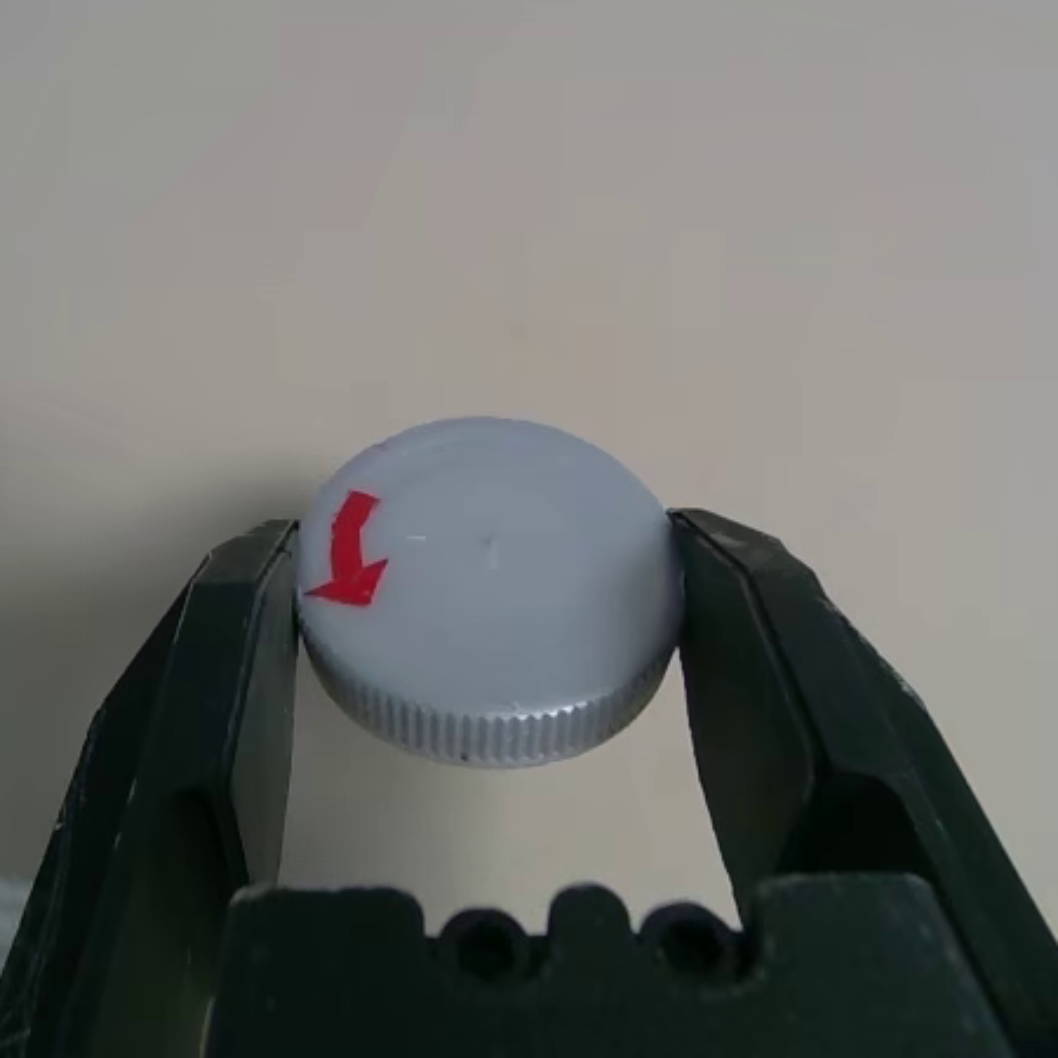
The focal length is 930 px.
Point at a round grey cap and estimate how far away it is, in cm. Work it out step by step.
Location: (490, 577)
Edge pixels: (295, 591), (682, 591)
Span in pixels = 682 - 295 = 387 px
True span ≈ 4.7 cm
Distance from the camera = focal length × true span / span in pixels = 930 × 4.7 / 387 = 11.3 cm
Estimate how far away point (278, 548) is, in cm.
11.4
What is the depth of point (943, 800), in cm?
7.2
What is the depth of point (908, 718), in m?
0.080
